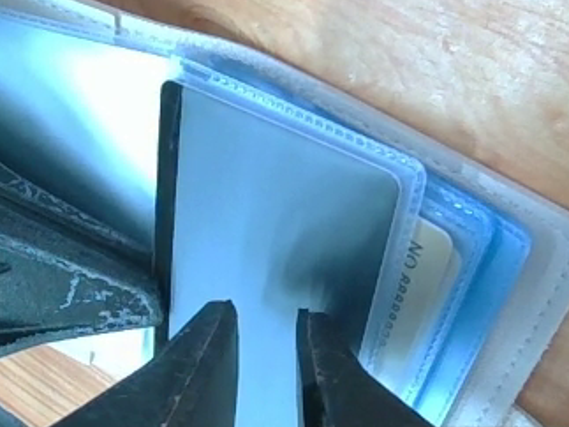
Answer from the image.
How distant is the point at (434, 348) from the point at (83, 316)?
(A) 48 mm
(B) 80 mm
B

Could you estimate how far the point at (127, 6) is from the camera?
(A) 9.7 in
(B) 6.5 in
B

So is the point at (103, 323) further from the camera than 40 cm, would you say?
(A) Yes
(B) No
B

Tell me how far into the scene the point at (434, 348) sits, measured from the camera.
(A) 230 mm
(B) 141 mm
B

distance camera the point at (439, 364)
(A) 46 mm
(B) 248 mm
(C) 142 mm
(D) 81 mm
C

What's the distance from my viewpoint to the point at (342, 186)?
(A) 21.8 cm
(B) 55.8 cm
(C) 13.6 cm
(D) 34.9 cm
C

